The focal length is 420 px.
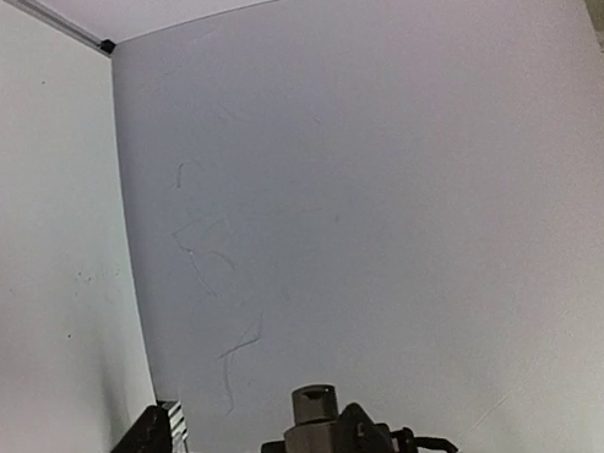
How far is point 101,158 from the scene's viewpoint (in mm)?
663

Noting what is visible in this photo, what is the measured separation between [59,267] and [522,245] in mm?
747

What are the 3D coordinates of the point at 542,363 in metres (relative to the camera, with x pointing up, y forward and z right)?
(-0.255, 0.669, 0.453)

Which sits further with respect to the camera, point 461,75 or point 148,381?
point 148,381

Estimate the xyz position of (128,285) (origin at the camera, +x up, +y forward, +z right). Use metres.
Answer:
(-0.110, 0.706, -0.313)

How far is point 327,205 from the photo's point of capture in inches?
27.96

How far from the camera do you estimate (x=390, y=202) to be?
696 millimetres

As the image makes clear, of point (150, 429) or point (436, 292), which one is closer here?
point (150, 429)

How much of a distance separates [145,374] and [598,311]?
865 millimetres

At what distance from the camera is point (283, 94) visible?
710 millimetres

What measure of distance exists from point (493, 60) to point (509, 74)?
0.122ft

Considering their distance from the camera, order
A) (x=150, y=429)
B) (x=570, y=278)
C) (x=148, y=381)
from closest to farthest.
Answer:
(x=150, y=429) → (x=570, y=278) → (x=148, y=381)

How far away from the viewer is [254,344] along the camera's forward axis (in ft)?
2.426

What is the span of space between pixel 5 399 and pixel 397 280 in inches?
24.14

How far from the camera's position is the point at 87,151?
624 mm

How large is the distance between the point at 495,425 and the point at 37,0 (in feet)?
3.608

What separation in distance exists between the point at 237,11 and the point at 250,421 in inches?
31.07

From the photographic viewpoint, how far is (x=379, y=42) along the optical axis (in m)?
0.684

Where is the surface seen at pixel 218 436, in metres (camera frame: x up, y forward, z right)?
(-0.427, 0.760, -0.159)

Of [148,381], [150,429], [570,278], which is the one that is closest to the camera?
[150,429]

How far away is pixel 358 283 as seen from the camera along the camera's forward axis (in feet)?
2.326

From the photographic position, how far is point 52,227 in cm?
51.7

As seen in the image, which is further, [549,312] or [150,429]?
[549,312]
